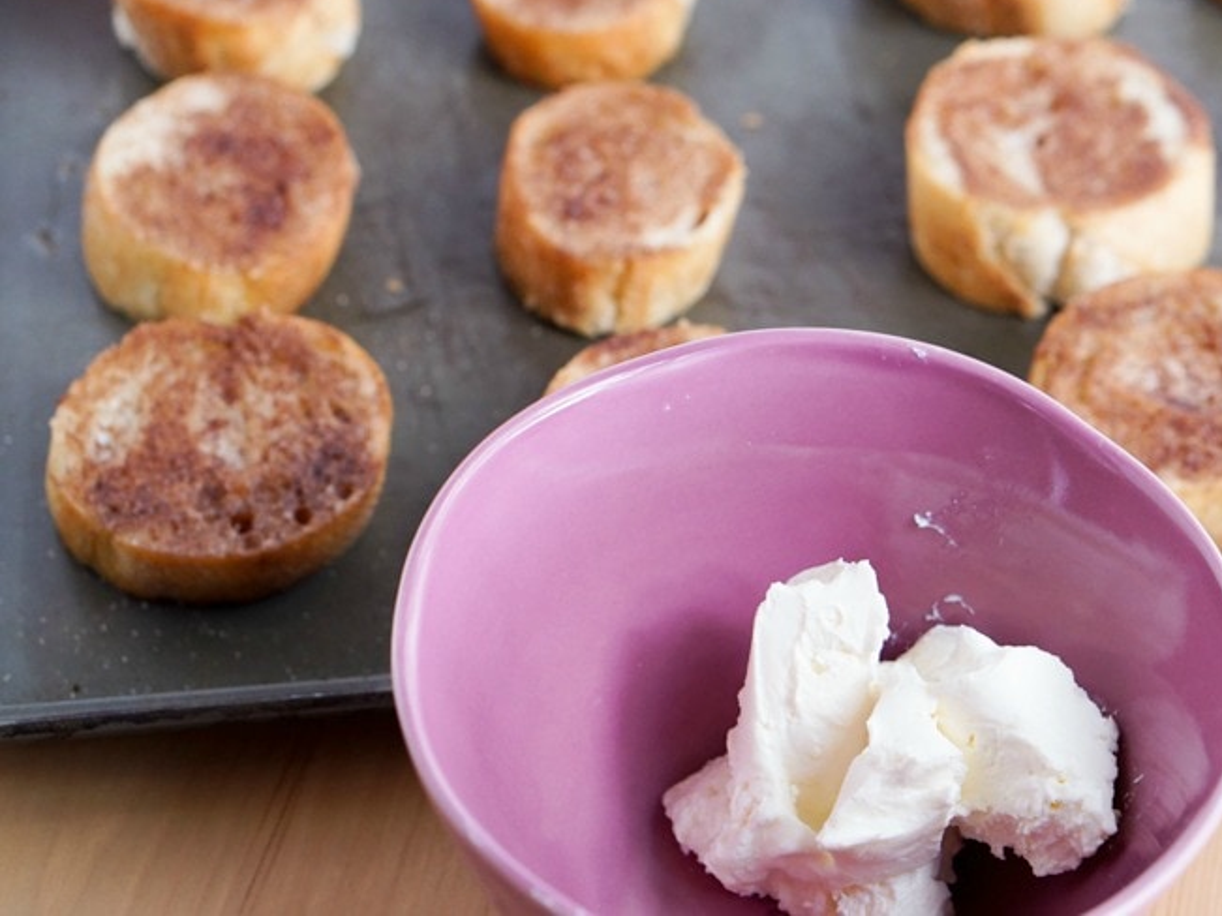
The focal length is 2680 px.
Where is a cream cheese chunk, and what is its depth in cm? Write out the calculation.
Location: (1022, 748)
Endpoints: (954, 625), (1084, 856)
Apparent size = √((1084 - 954)² + (856 - 625)²) = 265 px
Physical size ≈ 3.7 cm
Distance from the camera = focal length × physical size / apparent size = 2680 × 3.7 / 265 = 37.4 cm
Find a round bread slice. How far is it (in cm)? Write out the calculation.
Location: (220, 457)
Endpoints: (51, 505), (389, 404)
Apparent size = √((389 - 51)² + (505 - 404)²) = 353 px
Physical size ≈ 6.4 cm
Distance from the camera = focal length × physical size / apparent size = 2680 × 6.4 / 353 = 48.6 cm
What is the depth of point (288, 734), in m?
0.47
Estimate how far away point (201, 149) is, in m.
0.54
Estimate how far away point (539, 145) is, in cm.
55.1
